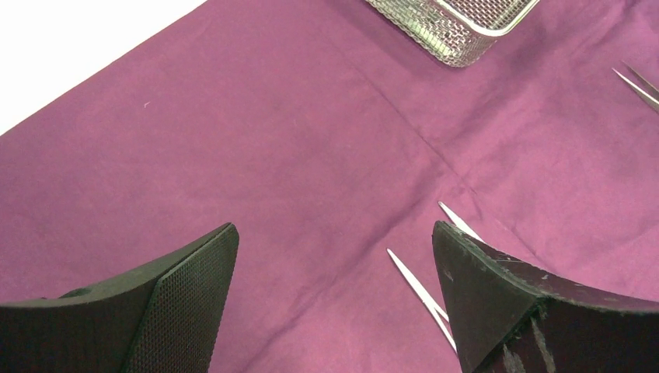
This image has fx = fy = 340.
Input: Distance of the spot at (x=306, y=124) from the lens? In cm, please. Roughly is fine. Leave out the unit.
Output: 33
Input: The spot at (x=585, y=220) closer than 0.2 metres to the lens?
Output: No.
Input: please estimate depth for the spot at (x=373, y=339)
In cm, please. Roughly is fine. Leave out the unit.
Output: 28
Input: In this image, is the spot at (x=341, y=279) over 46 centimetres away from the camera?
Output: No.
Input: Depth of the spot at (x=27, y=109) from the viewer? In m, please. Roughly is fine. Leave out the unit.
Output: 0.31
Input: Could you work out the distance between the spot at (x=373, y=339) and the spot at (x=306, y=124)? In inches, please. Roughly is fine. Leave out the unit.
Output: 8
